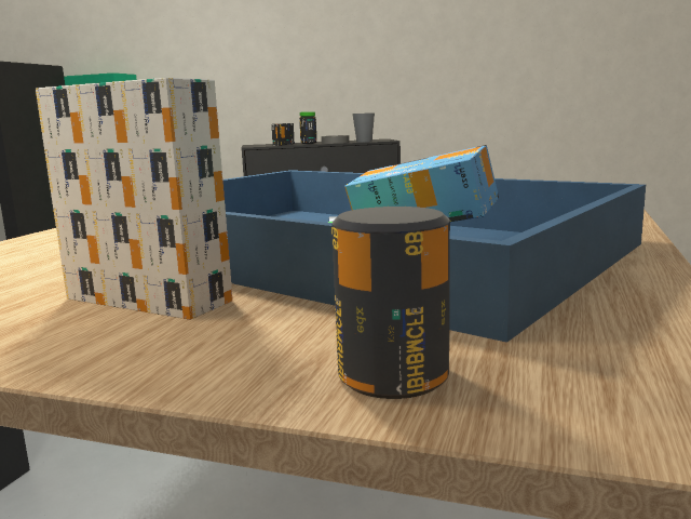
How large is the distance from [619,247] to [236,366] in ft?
1.527

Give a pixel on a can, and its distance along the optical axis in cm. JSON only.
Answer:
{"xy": [392, 300], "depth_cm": 35.8}

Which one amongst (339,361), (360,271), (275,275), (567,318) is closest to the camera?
(360,271)

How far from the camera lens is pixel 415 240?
0.351 metres

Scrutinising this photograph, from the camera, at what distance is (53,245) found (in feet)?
2.911

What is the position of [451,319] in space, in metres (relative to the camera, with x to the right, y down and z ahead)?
(0.085, 0.048, 0.487)

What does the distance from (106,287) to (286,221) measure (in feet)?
0.604

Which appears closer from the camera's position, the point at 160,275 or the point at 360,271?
the point at 360,271

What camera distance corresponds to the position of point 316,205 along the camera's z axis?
3.524 feet

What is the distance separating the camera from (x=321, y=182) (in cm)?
105.6

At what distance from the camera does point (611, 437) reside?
325mm

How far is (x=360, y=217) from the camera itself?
37.5 centimetres

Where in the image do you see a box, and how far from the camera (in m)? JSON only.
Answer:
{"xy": [431, 185], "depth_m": 0.656}

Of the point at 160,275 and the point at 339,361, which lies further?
the point at 160,275

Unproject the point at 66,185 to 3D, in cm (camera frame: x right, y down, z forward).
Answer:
(-26.5, -7.0, 57.7)

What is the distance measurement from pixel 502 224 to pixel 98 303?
54.3 cm

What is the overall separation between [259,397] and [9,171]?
8.449 ft

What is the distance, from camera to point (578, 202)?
790 mm

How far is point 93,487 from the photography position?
1620 millimetres
